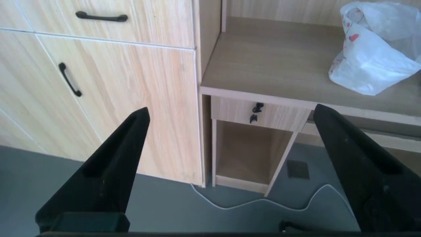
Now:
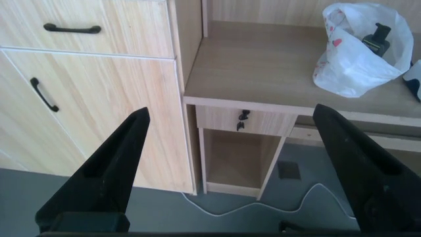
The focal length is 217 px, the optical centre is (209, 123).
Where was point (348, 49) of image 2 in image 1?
[365, 43]
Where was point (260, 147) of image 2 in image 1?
[270, 143]
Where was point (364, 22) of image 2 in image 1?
[384, 21]
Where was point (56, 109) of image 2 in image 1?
[80, 94]
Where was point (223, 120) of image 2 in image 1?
[237, 112]
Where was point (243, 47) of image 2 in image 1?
[260, 43]
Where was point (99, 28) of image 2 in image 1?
[126, 17]
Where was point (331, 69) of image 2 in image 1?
[348, 64]
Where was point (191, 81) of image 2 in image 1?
[208, 73]
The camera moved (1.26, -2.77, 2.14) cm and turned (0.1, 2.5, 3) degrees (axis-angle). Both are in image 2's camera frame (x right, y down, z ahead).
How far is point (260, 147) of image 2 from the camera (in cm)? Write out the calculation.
Match in image 1: (270, 143)
Lens distortion: small
Without the rotation = (270, 143) rotated by (-0.1, -2.5, -3) degrees = (261, 140)
Parallax in y = 140 - 147 = -7 px, too small to triangulate
Estimated depth ~ 112.6 cm
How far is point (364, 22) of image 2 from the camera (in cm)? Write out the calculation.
Match in image 1: (384, 21)
Lens distortion: small
Without the rotation = (384, 21) rotated by (-0.1, -2.5, -3) degrees = (363, 16)
Parallax in y = 16 - 22 = -6 px, too small to triangulate
Estimated depth ~ 67.6 cm
